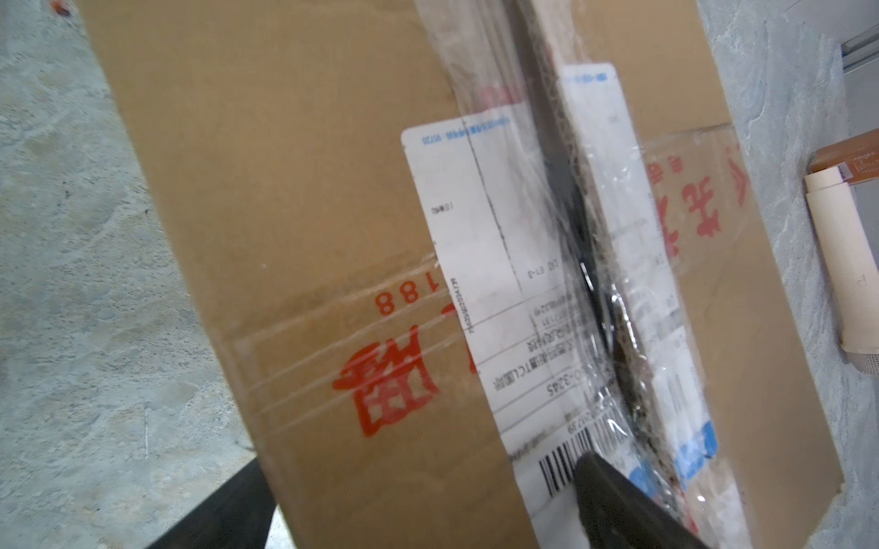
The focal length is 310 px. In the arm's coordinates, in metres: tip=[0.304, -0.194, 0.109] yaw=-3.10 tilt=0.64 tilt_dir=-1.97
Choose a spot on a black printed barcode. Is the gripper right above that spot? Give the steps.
Black printed barcode: pixel (556, 464)
Spot straight below the gripper: (421, 470)
Gap right in the image ~ 0.032 m
Gap up in the image ~ 0.006 m
Image right, in the arm's axes = (cos(yaw), sin(yaw)) = (cos(-3.10), sin(-3.10)) = (-0.999, -0.042)
Image up, in the arm's axes = (-sin(yaw), cos(yaw)) = (0.042, -0.999)
Move = gap right * image right + gap up * image up = 0.032 * (-0.999, -0.042) + 0.006 * (0.042, -0.999) = (-0.032, -0.007) m
New position = tip + move = (0.304, -0.194) + (-0.032, -0.007) = (0.272, -0.201) m
Distance to move = sqrt((-0.032)**2 + (-0.007)**2) = 0.033 m
Lined up (within 0.02 m)? 0.033 >= 0.02, so no
